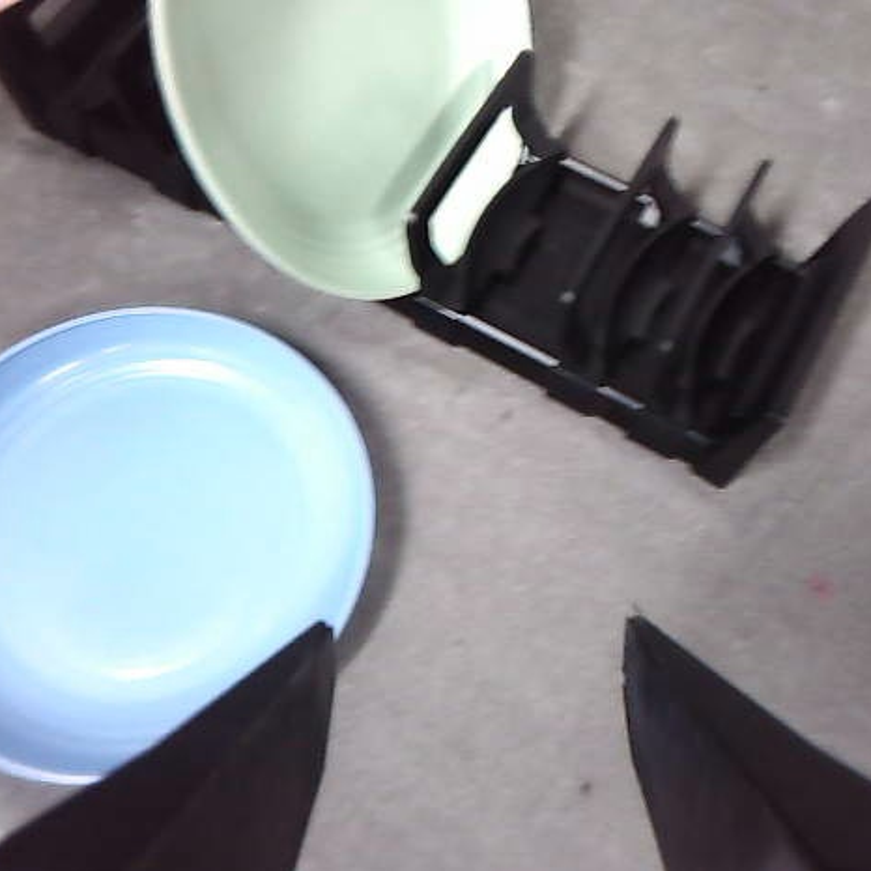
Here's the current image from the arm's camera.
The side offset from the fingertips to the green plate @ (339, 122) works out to 6.0 centimetres left.
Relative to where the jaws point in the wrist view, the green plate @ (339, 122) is 7.0 centimetres up.
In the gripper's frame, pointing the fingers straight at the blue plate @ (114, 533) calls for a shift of 15.5 centimetres left and 9.5 centimetres down.
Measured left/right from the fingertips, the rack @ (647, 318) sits 8.2 centimetres right.
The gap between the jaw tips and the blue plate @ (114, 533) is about 28.7 centimetres.
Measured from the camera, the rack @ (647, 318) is 40.1 centimetres away.
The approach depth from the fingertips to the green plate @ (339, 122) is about 29.9 centimetres.
